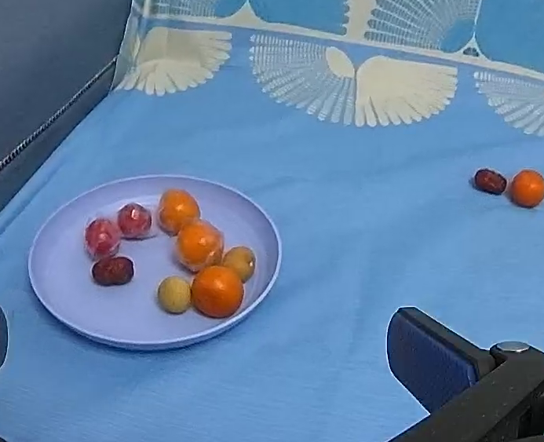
In this image, the depth of the spot at column 471, row 206 is roughly 54.3 cm.
The estimated depth of the spot at column 311, row 29 from the camera is 75.0 cm.
From the viewpoint of this photo, the spot at column 47, row 21 is 58.1 cm away.
Relative to the camera, the spot at column 332, row 261 sits at a depth of 48.7 cm.
Of the spot at column 284, row 418 and the spot at column 354, row 123, the camera is closer to the spot at column 284, row 418.
Looking through the camera, the spot at column 421, row 54 is about 74.1 cm away.
